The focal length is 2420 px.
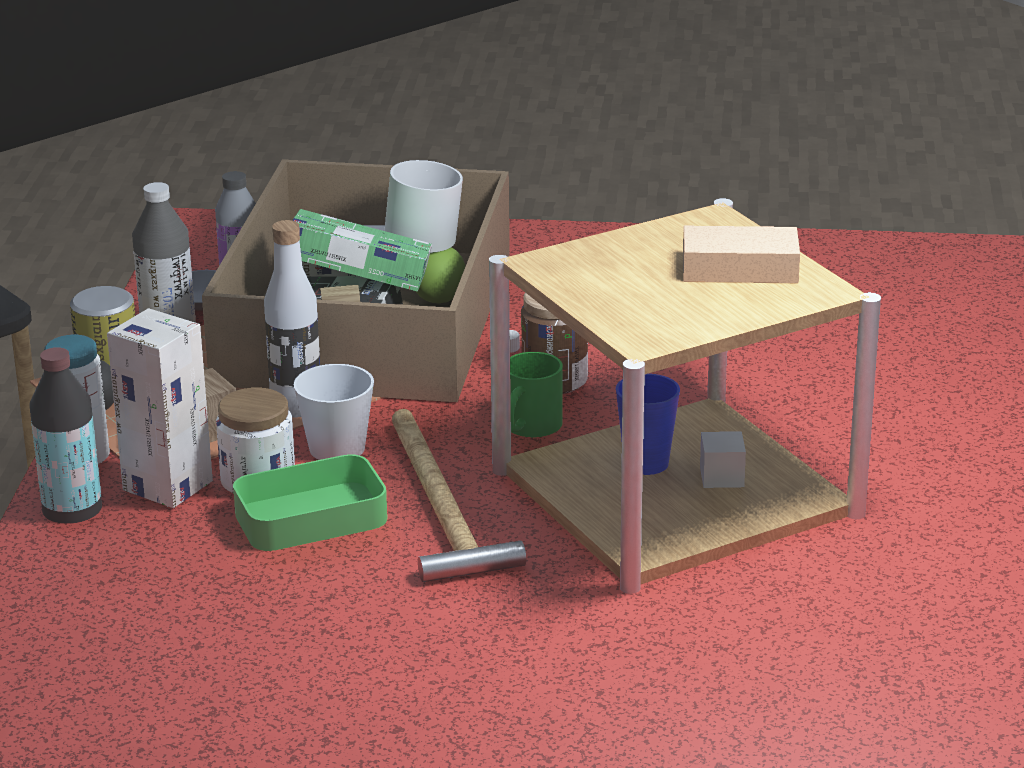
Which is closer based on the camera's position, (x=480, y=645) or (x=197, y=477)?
(x=480, y=645)

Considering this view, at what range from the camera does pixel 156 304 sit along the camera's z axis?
9.641 feet

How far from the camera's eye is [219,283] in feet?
9.389

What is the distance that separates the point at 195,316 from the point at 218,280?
0.195 m

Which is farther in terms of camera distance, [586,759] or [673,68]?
[673,68]

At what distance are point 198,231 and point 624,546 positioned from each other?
103.5 cm

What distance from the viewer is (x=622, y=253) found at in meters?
2.584

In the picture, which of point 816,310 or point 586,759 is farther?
point 816,310

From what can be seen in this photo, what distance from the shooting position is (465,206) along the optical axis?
3147 mm

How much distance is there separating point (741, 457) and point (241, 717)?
2.104 ft

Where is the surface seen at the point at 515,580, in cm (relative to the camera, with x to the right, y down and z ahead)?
(0.4, 20.4, 250.6)

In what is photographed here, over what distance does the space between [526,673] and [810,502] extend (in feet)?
1.386

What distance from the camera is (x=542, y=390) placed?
273.8 centimetres

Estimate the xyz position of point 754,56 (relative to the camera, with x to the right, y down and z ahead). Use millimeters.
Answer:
(610, -824, 6080)

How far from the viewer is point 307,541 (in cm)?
257.2

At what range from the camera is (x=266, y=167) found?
5501mm

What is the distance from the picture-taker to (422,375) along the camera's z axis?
2.823 metres
